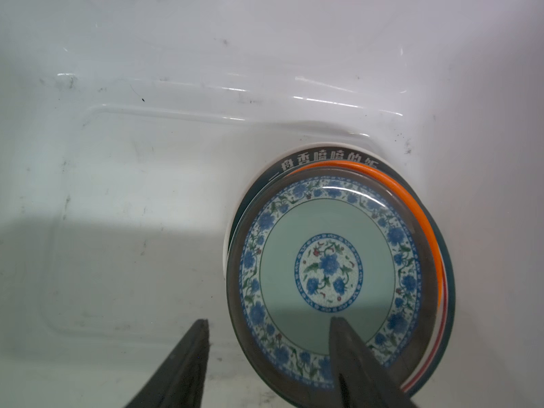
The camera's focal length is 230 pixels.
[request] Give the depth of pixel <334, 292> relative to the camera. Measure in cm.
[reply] I'd say 17.5 cm.
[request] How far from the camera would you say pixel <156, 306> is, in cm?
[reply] The depth is 20.3 cm.
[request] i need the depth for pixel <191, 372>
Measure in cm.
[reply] I'd say 7.5 cm.
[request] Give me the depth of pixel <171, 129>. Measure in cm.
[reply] About 22.0 cm.
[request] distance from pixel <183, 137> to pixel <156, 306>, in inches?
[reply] The distance is about 5.8 in.
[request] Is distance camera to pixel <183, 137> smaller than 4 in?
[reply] No
